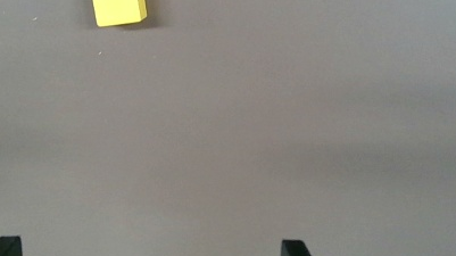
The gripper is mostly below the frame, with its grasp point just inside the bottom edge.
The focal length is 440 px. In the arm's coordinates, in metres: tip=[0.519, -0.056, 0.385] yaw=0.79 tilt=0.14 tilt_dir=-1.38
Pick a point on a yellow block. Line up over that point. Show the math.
Yellow block: at (119, 3)
Spot straight below the gripper: (196, 67)
Gap right in the image ≈ -0.080 m
Gap up in the image ≈ 0.078 m
Image right, in the arm's axes = (cos(yaw), sin(yaw)) = (cos(0.79), sin(0.79)) = (0.704, 0.710)
Image up, in the arm's axes = (-sin(yaw), cos(yaw)) = (-0.710, 0.704)
Move = gap right × image right + gap up × image up = -0.080 × (0.704, 0.710) + 0.078 × (-0.710, 0.704) = (-0.112, -0.002) m
New position = tip + move = (0.519, -0.056) + (-0.112, -0.002) = (0.407, -0.058) m
Distance to move = √((-0.112)² + (-0.002)²) = 0.112 m
Already lined up (within 0.02 m)? 0.112 ≥ 0.02, so no
